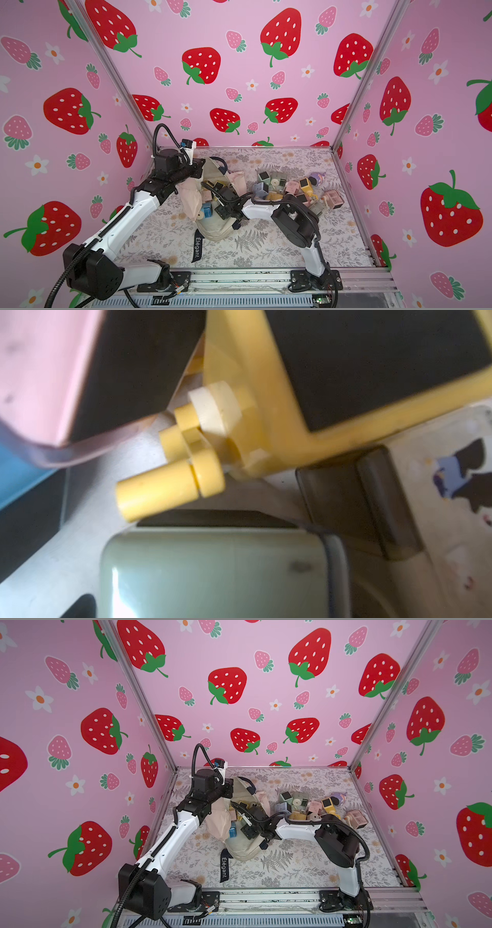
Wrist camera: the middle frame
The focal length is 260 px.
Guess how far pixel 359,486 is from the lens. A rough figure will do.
4 inches.
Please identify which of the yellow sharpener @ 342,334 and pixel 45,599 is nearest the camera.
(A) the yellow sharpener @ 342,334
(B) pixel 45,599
A
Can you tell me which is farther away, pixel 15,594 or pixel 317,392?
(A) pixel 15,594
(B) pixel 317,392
A
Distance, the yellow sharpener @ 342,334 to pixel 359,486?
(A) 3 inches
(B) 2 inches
B
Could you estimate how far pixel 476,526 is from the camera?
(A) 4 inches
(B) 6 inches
A
